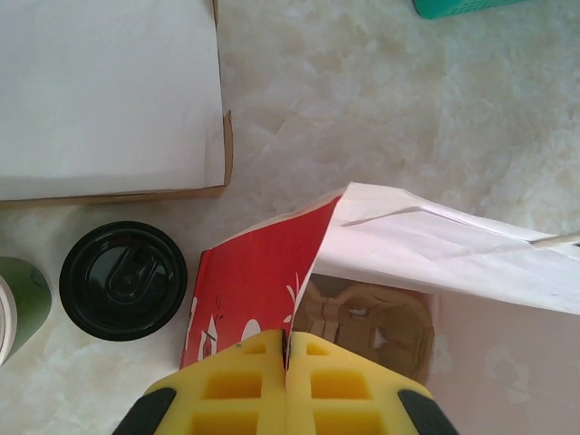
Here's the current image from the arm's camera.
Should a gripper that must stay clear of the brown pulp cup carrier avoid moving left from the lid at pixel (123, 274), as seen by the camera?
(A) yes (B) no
(B) no

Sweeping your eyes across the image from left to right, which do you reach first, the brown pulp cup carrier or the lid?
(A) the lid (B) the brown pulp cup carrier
(A) the lid

